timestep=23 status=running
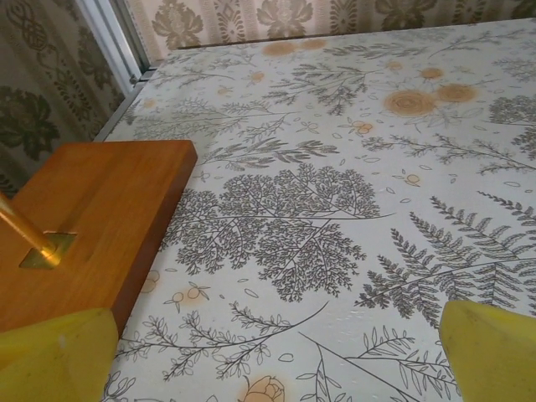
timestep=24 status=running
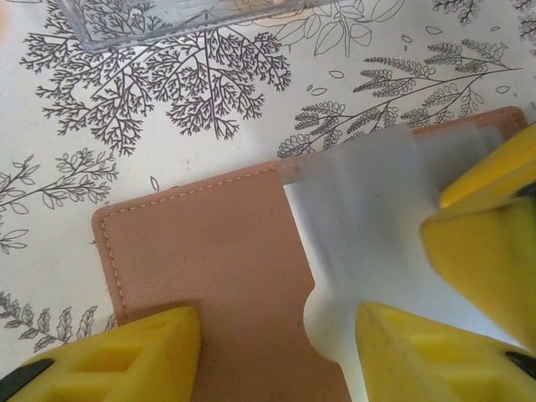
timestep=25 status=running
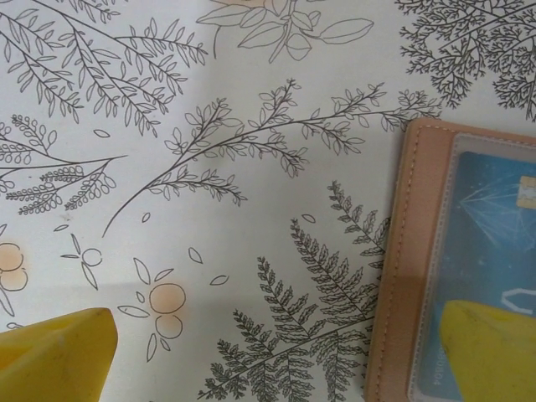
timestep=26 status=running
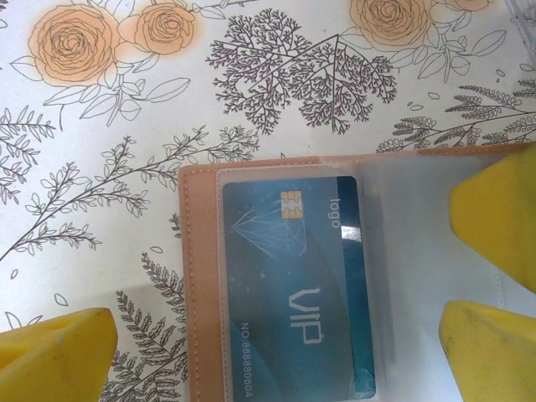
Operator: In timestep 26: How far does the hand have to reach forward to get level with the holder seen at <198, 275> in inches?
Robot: 1.4 inches from the fingertips.
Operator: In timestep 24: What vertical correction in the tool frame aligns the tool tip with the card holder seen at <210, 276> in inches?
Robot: Around 0.3 inches up, I think.
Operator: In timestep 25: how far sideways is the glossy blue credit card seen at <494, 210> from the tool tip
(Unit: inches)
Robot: Around 3.0 inches to the right.
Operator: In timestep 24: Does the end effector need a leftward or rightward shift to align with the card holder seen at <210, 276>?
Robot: My answer: left.
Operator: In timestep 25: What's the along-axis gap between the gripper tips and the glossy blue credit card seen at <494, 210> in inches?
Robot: 1.2 inches forward.
